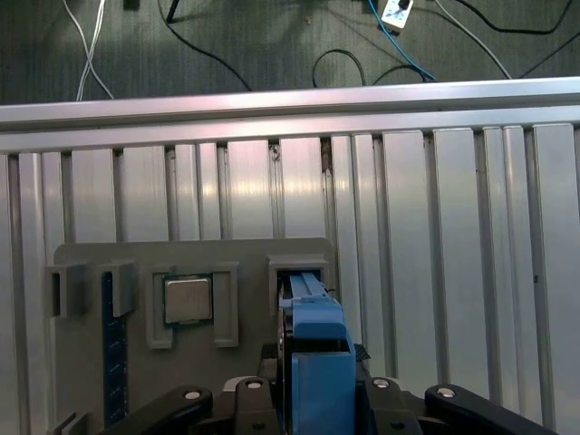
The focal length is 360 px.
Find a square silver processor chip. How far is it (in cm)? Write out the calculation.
Position in the image: (188, 294)
Edges: (187, 277), (188, 322)
Apparent span = √((188 - 187)² + (322 - 277)²) = 45 px
Actual span ≈ 3.2 cm
Distance from the camera = focal length × actual span / apparent span = 360 × 3.2 / 45 = 25.6 cm
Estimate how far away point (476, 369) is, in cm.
27.4
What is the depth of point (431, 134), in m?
0.28
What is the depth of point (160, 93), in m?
1.11
